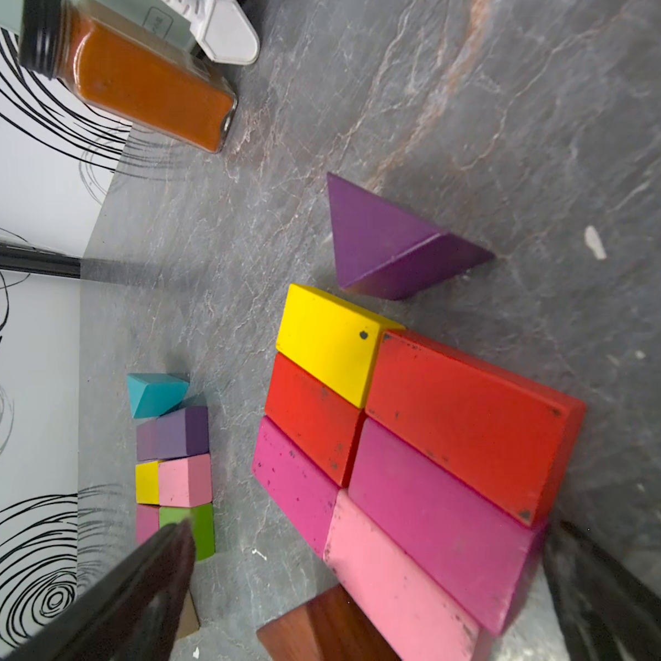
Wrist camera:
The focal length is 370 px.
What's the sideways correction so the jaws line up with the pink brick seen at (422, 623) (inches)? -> right by 0.6
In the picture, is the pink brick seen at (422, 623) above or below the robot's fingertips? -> below
